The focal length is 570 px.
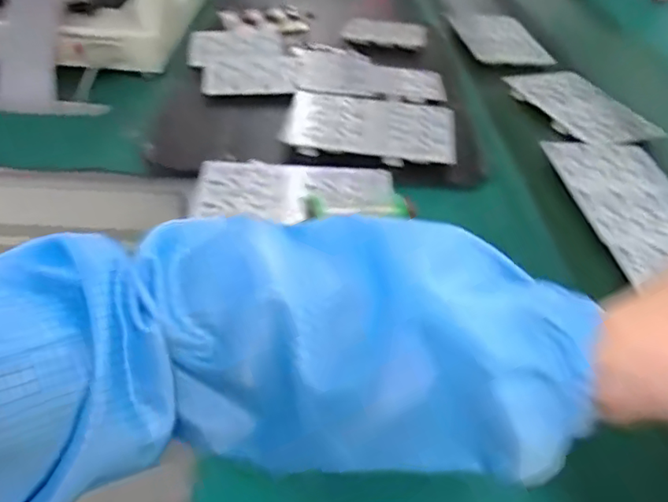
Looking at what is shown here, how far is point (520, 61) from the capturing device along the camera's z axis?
94.5 cm

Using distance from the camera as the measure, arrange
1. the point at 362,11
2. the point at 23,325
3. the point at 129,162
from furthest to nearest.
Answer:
the point at 362,11, the point at 129,162, the point at 23,325

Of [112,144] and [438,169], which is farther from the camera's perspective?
[112,144]

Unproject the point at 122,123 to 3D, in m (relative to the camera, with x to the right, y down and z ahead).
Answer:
(-0.298, -0.180, 0.808)

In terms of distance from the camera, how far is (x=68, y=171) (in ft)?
2.404

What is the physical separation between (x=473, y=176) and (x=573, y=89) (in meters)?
0.312

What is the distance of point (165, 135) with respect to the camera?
29.57 inches

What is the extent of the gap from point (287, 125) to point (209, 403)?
49.9 centimetres

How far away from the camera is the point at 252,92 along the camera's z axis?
0.799 metres

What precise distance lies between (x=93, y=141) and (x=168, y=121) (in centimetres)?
10.1

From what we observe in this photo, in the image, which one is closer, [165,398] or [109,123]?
[165,398]

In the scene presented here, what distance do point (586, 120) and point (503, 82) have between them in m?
0.152

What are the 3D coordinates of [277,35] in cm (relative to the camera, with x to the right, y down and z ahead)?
(-9.4, -36.3, 96.0)

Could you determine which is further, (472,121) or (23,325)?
(472,121)

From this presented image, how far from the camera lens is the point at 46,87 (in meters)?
0.927

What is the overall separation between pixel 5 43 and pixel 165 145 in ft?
1.259

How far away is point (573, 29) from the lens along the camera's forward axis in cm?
141.7

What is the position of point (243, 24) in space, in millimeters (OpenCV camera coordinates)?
(-151, -377, 951)

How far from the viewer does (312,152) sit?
26.93 inches

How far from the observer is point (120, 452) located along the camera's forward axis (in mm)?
259

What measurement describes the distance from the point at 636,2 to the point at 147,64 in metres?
1.106

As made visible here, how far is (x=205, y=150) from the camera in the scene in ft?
2.231

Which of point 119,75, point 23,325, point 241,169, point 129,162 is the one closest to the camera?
point 23,325
